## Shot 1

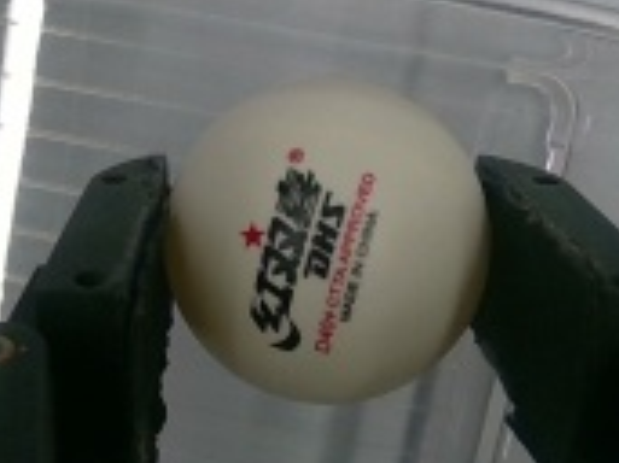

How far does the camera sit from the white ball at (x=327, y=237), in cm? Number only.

7.6

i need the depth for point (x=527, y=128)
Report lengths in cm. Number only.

16.0

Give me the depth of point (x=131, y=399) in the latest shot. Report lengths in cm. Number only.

7.0

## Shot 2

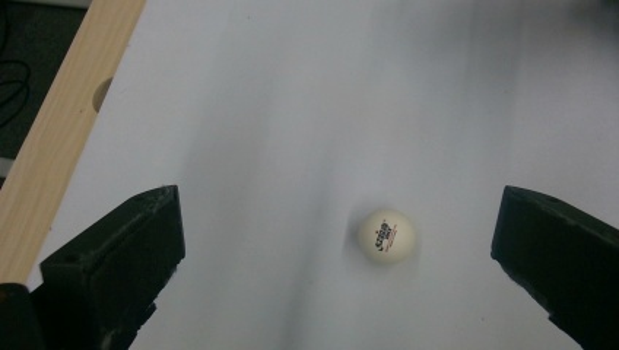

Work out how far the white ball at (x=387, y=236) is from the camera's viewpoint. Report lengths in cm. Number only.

21.6

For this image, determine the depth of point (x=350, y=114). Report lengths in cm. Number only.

29.2

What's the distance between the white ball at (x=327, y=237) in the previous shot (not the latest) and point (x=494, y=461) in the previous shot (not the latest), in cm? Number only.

11.9

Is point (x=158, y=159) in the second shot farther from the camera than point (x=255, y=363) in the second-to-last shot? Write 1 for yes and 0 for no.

1

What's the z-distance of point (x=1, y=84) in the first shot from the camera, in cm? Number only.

15.9

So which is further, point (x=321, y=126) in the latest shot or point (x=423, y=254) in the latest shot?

point (x=321, y=126) in the latest shot

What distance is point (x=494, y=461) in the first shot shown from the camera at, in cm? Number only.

17.8

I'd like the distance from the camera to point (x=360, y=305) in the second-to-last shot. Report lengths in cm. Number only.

7.8

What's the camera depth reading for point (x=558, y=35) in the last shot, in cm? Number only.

28.4

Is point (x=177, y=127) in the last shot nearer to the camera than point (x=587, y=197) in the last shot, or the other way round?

point (x=587, y=197) in the last shot

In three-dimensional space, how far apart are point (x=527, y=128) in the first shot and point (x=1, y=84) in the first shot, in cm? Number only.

10.8

